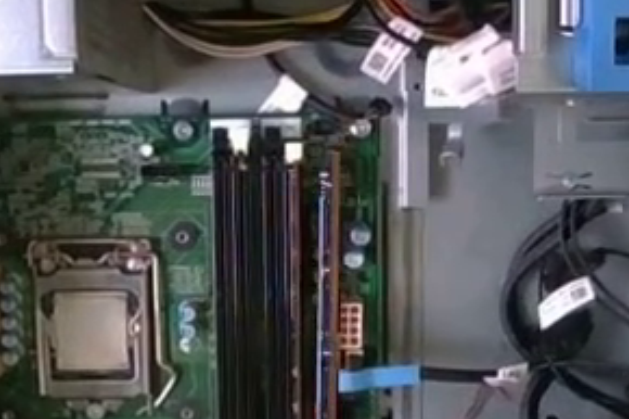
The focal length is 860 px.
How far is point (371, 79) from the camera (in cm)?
35.9
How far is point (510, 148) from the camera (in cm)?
36.8
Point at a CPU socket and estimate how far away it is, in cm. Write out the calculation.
Pixel: (98, 335)
Opposite edges: (94, 240), (108, 398)
Size in the image = sqrt((108 - 94)**2 + (398 - 240)**2) = 159 px
Physical size ~ 6.6 cm
Depth = focal length * physical size / size in the image = 860 * 6.6 / 159 = 35.7 cm
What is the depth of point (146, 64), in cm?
33.7
